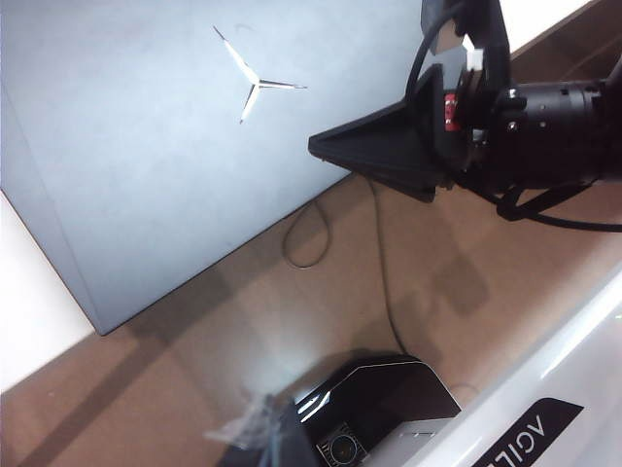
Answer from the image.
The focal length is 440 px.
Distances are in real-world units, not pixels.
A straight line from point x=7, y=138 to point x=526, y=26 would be 18 in long.
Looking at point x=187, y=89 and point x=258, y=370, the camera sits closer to point x=187, y=89.
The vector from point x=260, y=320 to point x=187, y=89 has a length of 30 in.
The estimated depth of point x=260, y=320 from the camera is 41 in.
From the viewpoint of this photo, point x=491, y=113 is 9 in away.
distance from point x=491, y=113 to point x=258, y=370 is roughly 35 in
